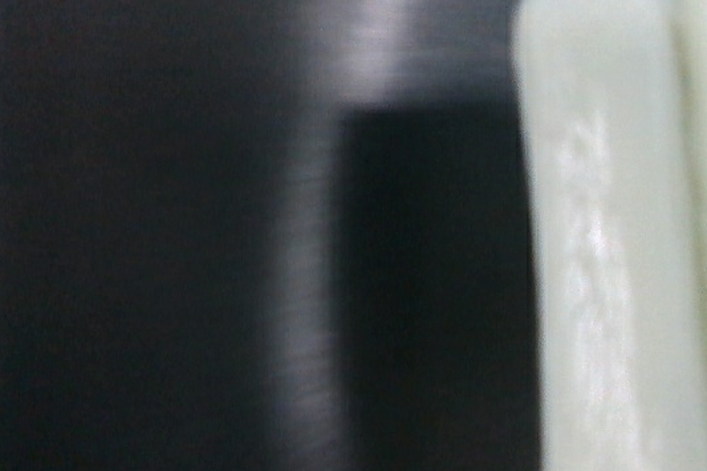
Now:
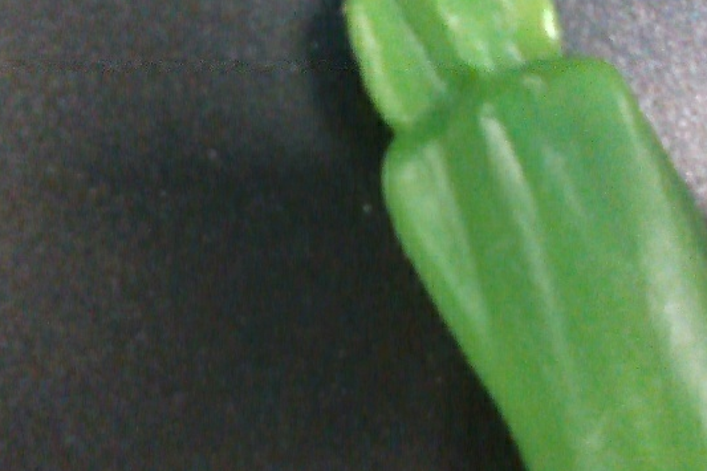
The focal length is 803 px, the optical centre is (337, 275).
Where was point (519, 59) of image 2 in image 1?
out of view
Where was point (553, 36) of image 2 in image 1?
out of view
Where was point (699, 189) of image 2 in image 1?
out of view
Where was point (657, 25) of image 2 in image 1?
out of view
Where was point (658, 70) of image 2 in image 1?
out of view
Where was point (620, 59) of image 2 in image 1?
out of view
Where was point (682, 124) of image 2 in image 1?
out of view
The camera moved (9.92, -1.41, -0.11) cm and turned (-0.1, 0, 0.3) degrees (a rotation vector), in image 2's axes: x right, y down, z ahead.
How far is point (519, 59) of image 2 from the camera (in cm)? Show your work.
In image 1: out of view, so can't triangulate
Estimated depth ~ 6.8 cm
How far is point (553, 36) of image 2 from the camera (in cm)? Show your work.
In image 1: out of view, so can't triangulate
Estimated depth ~ 6.9 cm
